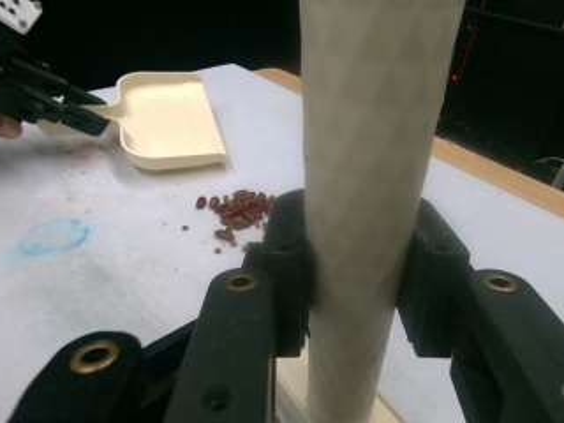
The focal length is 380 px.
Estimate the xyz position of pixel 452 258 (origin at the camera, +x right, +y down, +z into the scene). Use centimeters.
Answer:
(3.4, 0.9, 7.3)

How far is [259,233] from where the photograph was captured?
34.3cm

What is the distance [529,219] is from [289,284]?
38.8cm

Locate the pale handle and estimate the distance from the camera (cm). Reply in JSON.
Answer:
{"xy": [376, 133], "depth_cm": 6.2}

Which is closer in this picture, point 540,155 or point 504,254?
point 504,254

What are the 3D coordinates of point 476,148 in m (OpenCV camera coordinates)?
(1.005, -0.323, 1.886)

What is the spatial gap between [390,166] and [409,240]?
2.3 cm

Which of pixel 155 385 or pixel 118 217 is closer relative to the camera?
pixel 155 385

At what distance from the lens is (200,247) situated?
0.33 meters

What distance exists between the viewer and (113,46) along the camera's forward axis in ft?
3.93

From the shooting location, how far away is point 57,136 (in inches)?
17.06

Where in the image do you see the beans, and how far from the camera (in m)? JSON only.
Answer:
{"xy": [238, 212], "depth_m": 0.365}

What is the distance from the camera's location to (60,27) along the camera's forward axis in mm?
1089

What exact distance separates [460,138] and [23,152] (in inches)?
78.39

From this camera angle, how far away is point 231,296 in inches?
2.69

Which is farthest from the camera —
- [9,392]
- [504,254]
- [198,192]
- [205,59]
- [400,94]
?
[205,59]

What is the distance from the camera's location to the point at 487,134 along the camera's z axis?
71.28 inches

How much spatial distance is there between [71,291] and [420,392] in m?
0.25

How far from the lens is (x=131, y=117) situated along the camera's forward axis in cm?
45.9
